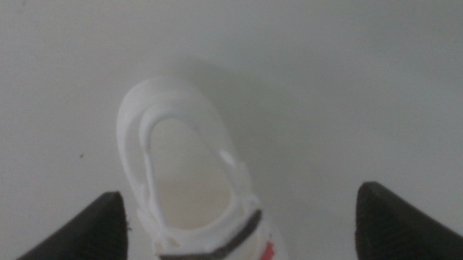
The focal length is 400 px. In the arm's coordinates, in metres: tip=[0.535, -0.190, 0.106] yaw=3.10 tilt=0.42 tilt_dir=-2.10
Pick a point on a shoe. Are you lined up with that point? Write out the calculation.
Shoe: pixel (190, 186)
Where the gripper would land: (214, 174)
Error right in the picture: about -0.012 m
Error up in the picture: about -0.004 m
Picture right, in the arm's axes = (cos(yaw), sin(yaw)) = (cos(3.10), sin(3.10)) = (-0.999, 0.042)
Picture up, in the arm's axes = (-sin(yaw), cos(yaw)) = (-0.042, -0.999)
Move = error right * picture right + error up * picture up = -0.012 * (-0.999, 0.042) + (-0.004) * (-0.042, -0.999) = (0.012, 0.003) m
New position = tip + move = (0.535, -0.190) + (0.012, 0.003) = (0.547, -0.187) m
Distance to move = sqrt(0.012^2 + 0.003^2) = 0.012 m
Lined up (within 0.02 m)? 0.012 < 0.02, so yes
